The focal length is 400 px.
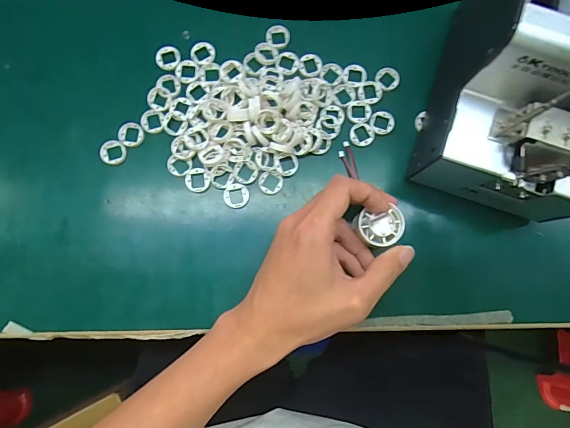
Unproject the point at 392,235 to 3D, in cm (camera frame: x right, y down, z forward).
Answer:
(8.7, 1.8, 32.4)

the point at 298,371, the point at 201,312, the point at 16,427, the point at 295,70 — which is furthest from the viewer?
the point at 16,427

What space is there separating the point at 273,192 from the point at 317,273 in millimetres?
106

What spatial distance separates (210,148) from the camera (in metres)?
0.358

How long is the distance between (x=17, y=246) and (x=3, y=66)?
17.1cm

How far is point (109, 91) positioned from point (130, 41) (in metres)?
0.055

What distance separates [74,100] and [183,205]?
14.6 centimetres

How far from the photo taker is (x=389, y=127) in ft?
1.214

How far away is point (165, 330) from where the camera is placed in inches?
13.50

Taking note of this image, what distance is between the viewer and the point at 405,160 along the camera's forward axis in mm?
376

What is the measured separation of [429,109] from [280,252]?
19.8 centimetres

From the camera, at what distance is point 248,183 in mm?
359

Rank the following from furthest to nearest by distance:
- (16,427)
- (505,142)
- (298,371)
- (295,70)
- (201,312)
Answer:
(16,427)
(298,371)
(295,70)
(201,312)
(505,142)

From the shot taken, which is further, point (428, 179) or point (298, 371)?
point (298, 371)

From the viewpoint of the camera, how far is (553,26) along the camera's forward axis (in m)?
0.230

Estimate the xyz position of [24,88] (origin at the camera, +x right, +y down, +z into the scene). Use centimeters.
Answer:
(-24.4, -11.8, 37.2)

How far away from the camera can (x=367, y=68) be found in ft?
1.240

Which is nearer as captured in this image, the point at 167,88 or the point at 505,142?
the point at 505,142

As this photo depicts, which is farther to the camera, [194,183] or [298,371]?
[298,371]

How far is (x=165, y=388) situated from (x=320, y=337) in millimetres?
127

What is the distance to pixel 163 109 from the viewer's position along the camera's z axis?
368 millimetres

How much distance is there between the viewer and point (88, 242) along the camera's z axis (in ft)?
1.159

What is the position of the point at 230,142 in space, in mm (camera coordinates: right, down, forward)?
(-49, -65, 358)
